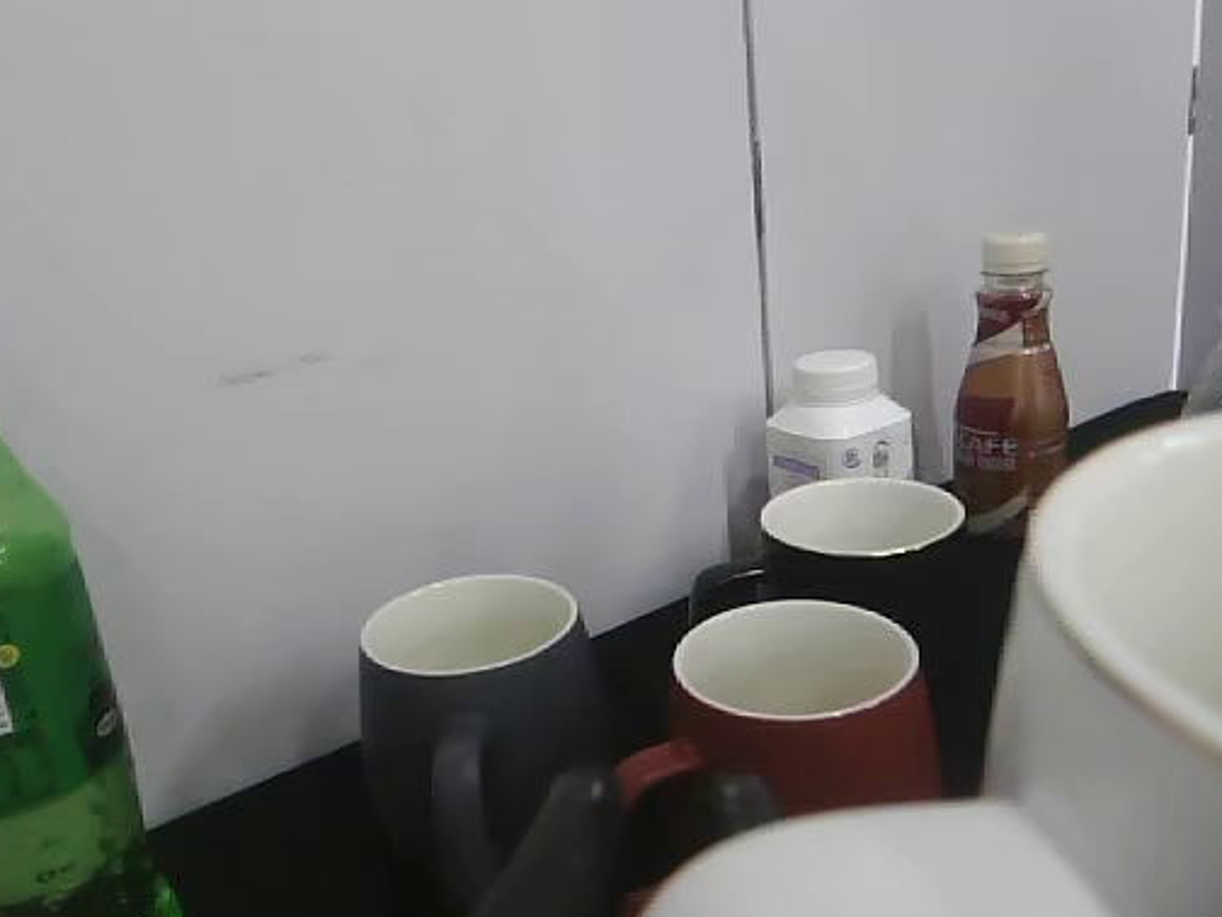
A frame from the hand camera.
the small brown coffee bottle measured width ... 5 centimetres
est. length of the small brown coffee bottle ... 16 centimetres
